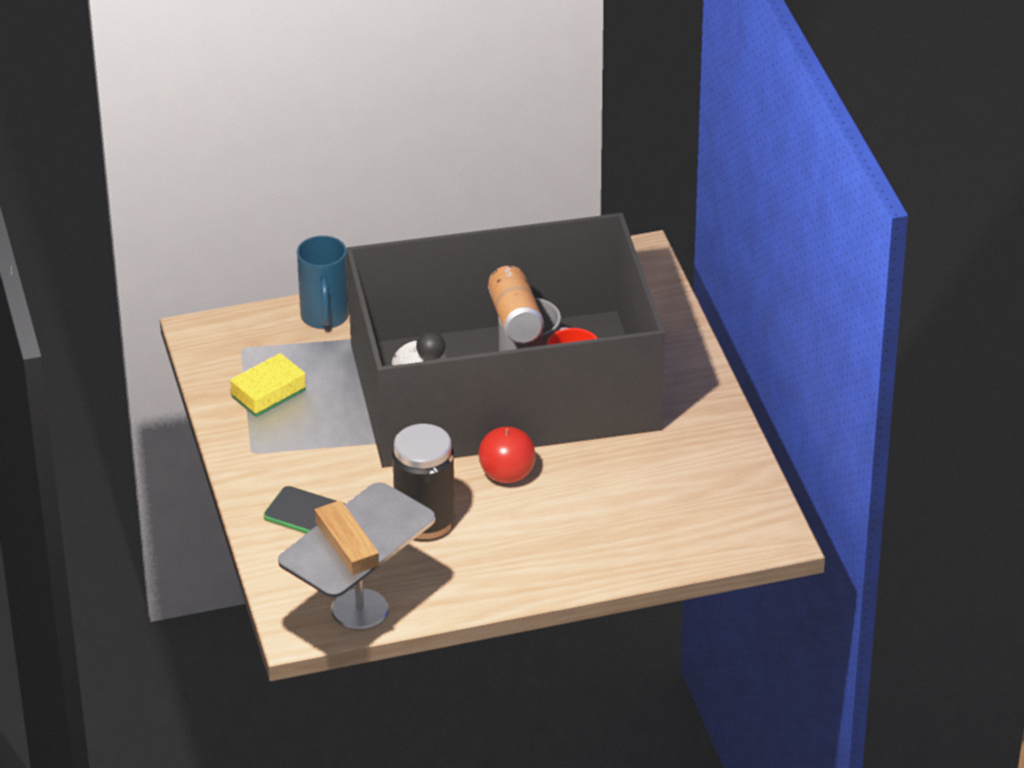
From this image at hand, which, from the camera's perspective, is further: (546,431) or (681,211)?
(681,211)

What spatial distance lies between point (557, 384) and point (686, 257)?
1858 millimetres

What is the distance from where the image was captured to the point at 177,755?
5.693m

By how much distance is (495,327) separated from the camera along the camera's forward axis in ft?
16.562

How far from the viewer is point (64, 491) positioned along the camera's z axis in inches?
242.41

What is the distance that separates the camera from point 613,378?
189.40 inches

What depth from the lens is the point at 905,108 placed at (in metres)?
6.965

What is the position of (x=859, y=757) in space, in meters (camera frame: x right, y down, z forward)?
(0.471, 0.506, 4.955)

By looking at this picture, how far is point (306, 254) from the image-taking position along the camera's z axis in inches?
198.32

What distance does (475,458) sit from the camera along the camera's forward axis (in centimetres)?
484.8

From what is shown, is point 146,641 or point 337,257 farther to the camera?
point 146,641

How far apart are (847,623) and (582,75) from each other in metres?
1.039

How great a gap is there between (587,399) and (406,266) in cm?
32.6

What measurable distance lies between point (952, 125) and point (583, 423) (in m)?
2.264

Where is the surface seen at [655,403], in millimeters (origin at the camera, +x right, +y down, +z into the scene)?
(190, 26, 4854)

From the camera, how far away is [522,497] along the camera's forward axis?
478.9 centimetres

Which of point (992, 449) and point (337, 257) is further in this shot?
point (992, 449)
